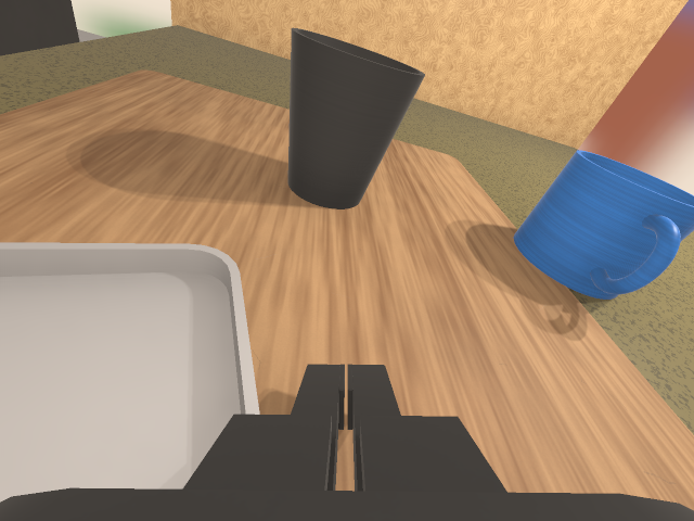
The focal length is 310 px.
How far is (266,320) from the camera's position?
0.137 m

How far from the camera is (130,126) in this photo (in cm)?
24.3

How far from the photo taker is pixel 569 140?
923 millimetres

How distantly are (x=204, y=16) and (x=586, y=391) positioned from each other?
34.97 inches

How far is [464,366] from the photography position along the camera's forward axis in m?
0.149

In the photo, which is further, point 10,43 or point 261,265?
point 10,43

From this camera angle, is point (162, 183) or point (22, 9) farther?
point (22, 9)

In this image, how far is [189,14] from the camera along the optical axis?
657mm

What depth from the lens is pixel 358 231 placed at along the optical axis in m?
0.216

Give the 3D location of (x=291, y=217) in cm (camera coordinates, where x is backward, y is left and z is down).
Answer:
(-20.6, 3.8, -2.9)

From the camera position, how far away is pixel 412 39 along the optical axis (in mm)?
724

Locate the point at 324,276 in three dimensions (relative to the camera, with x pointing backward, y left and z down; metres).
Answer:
(-0.171, 0.012, 0.009)

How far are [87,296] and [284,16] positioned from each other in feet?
2.566

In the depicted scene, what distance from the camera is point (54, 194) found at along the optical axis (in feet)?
0.528

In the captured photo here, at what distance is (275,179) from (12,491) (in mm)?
207

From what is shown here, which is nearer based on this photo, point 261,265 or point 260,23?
point 261,265

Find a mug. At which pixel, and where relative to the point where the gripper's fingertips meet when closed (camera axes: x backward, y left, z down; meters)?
[605, 227], offset (-0.098, -0.178, -0.067)

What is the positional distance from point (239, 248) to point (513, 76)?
0.924 metres

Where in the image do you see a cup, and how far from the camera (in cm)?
(342, 116), 18.2 cm
